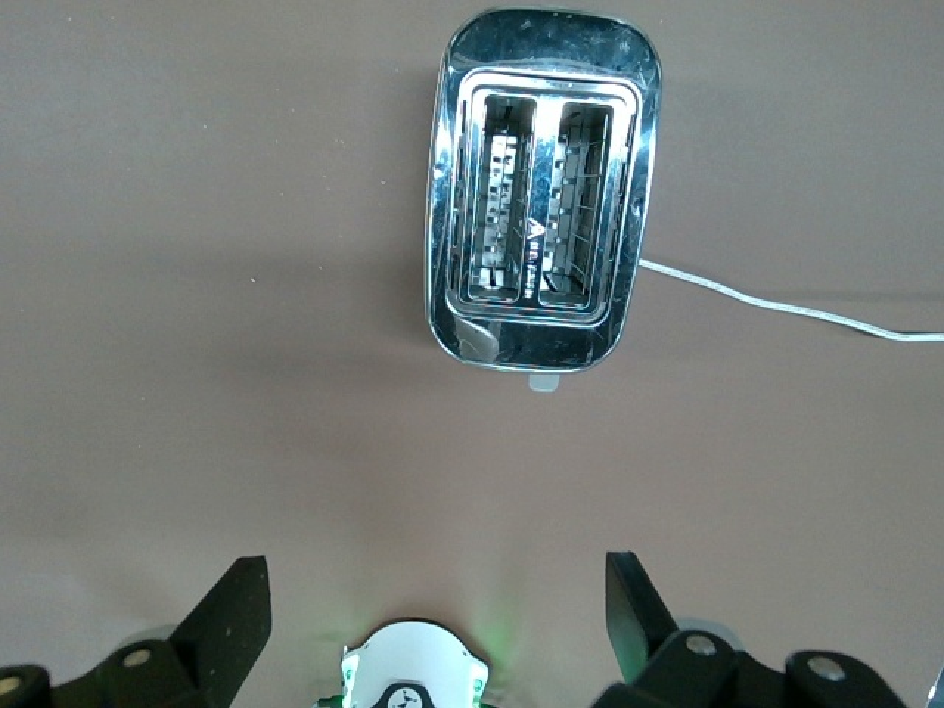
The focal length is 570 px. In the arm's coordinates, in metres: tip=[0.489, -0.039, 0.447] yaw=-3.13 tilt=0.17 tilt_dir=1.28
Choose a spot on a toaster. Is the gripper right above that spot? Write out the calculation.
Toaster: at (542, 192)
Going straight down, the gripper lands at: (475, 336)
Gap right in the picture ≈ 0.047 m
Gap up in the picture ≈ 0.102 m
Picture right, in the arm's axes = (cos(yaw), sin(yaw)) = (cos(-3.13), sin(-3.13)) = (-1.000, -0.012)
Picture up, in the arm's axes = (-sin(yaw), cos(yaw)) = (0.012, -1.000)
Move = gap right × picture right + gap up × picture up = 0.047 × (-1.000, -0.012) + 0.102 × (0.012, -1.000) = (-0.046, -0.103) m
Target = tip + move = (0.489, -0.039) + (-0.046, -0.103) = (0.443, -0.142) m
Length of the move = √((-0.046)² + (-0.103)²) = 0.113 m
Lined up (within 0.02 m)? 0.113 ≥ 0.02, so no
